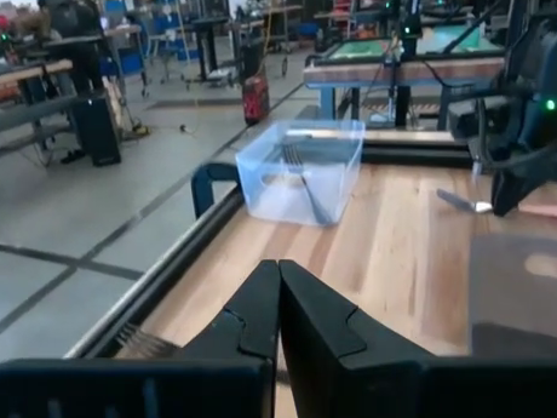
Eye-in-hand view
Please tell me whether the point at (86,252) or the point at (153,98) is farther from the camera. The point at (153,98)
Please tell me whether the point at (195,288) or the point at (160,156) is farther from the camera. The point at (160,156)
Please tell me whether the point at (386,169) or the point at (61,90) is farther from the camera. The point at (61,90)
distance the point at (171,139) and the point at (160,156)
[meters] 0.51 metres
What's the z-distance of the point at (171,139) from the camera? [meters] 3.88 metres
